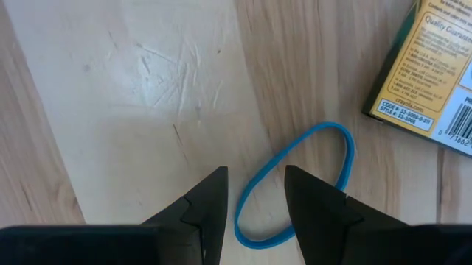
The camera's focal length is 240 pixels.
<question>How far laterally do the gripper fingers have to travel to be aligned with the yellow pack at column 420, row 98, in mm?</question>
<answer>right by 65 mm</answer>
